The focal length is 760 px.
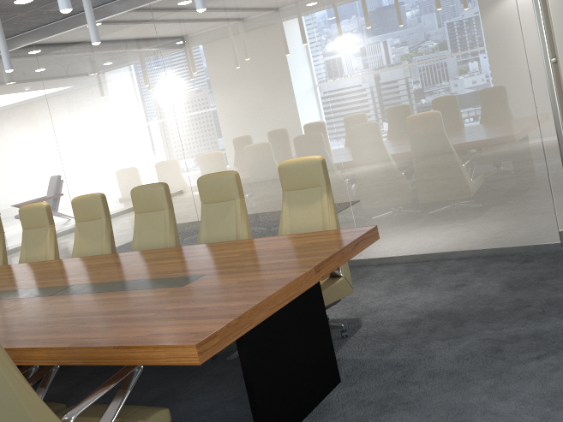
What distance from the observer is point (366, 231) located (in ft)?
17.4

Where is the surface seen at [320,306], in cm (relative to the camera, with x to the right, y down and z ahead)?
(25, 62, 501)

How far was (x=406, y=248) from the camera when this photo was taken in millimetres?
7927

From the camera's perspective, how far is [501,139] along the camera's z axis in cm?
723

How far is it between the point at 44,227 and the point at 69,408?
3.88 m

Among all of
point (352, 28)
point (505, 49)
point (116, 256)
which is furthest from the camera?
point (352, 28)

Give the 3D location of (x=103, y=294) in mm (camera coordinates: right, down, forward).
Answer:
(-1195, 557, 5061)

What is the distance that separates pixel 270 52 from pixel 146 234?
2.47 metres

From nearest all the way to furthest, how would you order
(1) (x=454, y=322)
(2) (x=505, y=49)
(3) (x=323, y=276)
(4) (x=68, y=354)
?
(4) (x=68, y=354) < (3) (x=323, y=276) < (1) (x=454, y=322) < (2) (x=505, y=49)

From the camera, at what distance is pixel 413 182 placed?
7727mm

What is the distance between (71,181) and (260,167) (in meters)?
2.93

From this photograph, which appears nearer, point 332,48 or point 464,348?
point 464,348

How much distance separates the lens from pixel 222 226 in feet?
22.0

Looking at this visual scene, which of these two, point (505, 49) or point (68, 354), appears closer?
point (68, 354)

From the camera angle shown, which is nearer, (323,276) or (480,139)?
(323,276)

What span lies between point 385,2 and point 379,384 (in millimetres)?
4030

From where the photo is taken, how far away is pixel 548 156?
7.10 meters

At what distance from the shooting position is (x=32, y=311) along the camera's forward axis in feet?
16.4

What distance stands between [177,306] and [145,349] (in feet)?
2.10

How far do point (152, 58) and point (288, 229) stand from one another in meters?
3.53

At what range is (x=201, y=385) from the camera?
18.3 feet

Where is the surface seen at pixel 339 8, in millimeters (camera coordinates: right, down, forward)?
(590, -2050, 7666)

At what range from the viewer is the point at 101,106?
9.41 metres
